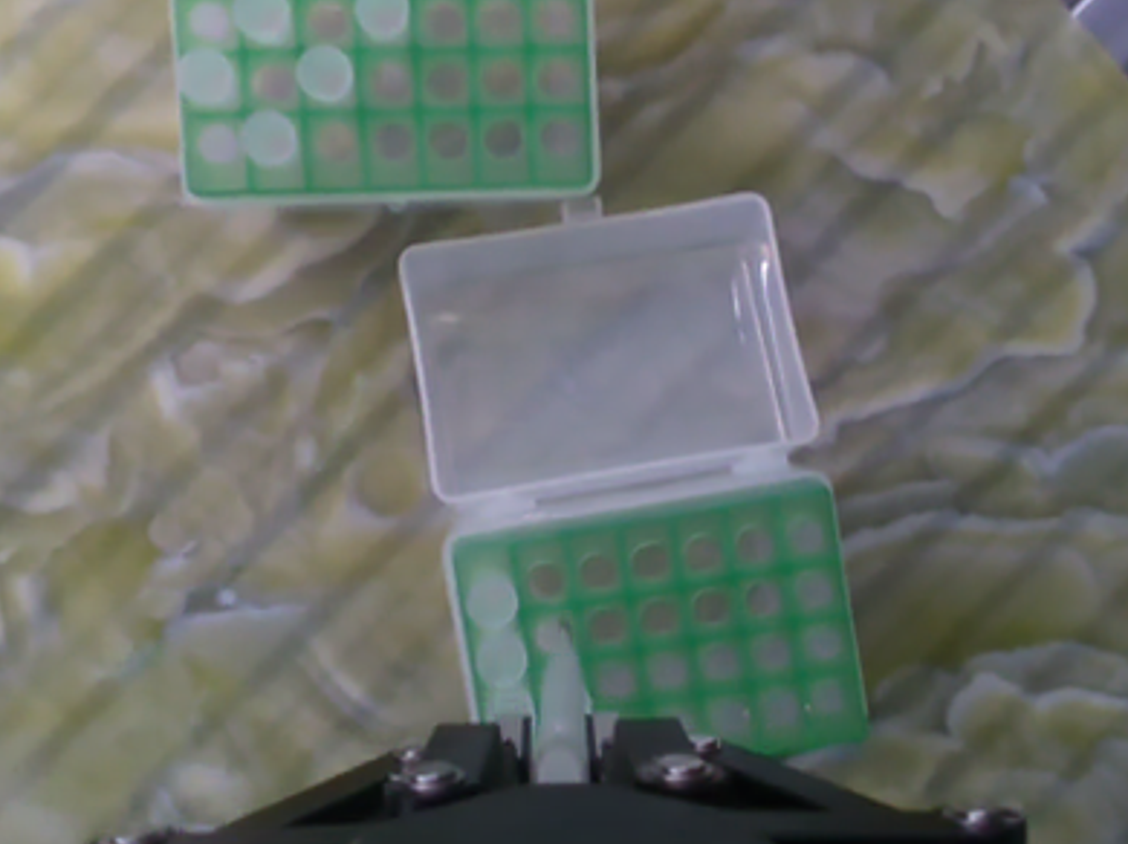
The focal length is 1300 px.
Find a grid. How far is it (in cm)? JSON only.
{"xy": [383, 27], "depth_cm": 37.8}
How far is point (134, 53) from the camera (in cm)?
51.1
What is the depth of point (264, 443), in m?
0.53
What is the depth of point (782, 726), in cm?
41.4
